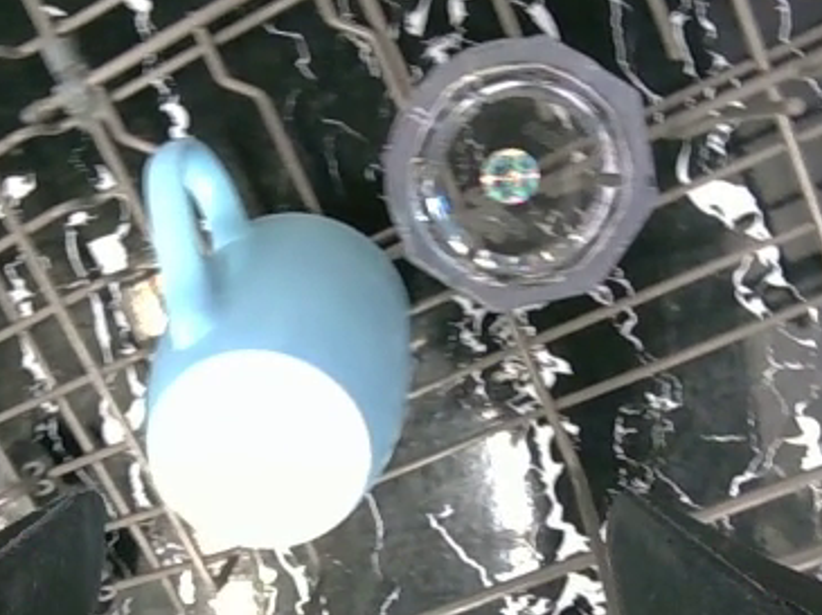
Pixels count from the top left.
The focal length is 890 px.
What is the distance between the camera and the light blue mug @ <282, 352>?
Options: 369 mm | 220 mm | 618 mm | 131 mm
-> 220 mm
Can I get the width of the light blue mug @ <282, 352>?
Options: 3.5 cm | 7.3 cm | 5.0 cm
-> 7.3 cm
